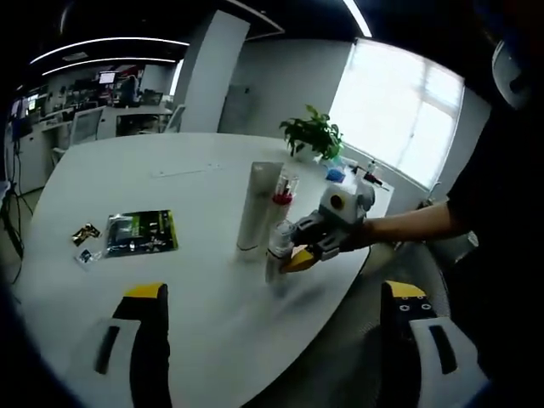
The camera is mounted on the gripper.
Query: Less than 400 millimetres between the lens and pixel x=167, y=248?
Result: Yes.
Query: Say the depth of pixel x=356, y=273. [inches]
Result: Depth: 14.6 inches.
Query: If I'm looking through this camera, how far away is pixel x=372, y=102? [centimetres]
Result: Around 196.5 centimetres.
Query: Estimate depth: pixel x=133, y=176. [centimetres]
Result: Close to 42.7 centimetres.
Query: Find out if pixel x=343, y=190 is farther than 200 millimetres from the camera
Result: Yes.
